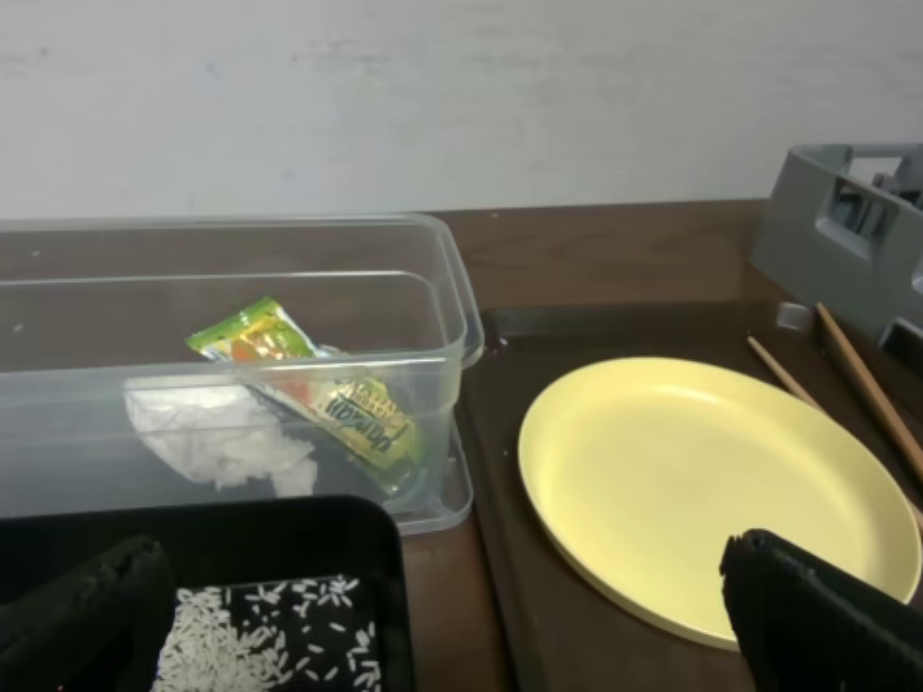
Q: From the jaws, how far left or right is the pale yellow plate seen at (677, 454)?
A: right by 126 mm
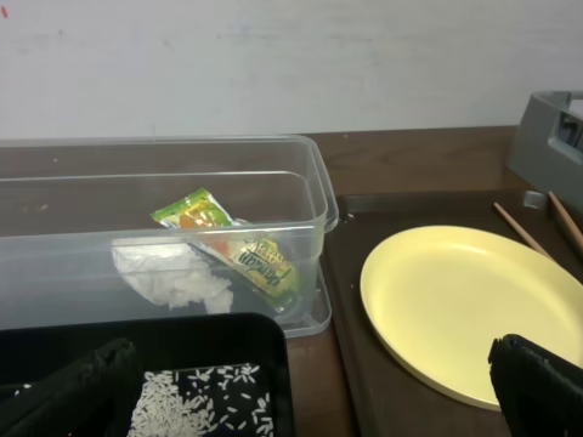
Q: From the jaws, how far left or right is the pale yellow plate seen at (460, 287)?
A: right by 126 mm
